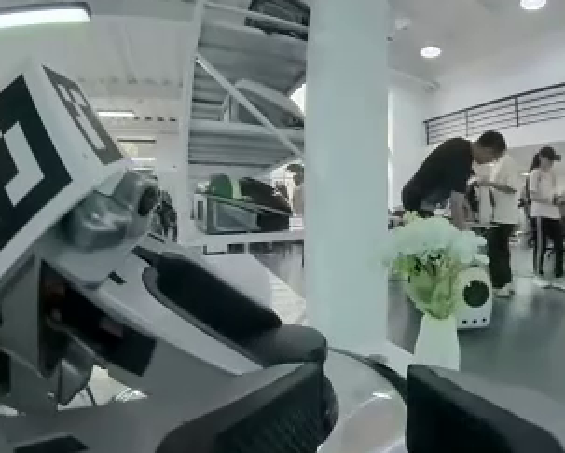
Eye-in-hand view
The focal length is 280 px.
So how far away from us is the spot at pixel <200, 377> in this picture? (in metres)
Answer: The range from the camera to the spot at pixel <200, 377> is 0.11 m.
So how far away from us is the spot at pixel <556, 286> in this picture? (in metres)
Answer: The range from the camera to the spot at pixel <556, 286> is 2.03 m.
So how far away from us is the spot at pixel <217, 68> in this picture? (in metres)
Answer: The range from the camera to the spot at pixel <217, 68> is 1.42 m.
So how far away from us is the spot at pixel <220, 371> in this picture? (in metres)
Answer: The range from the camera to the spot at pixel <220, 371> is 0.11 m.
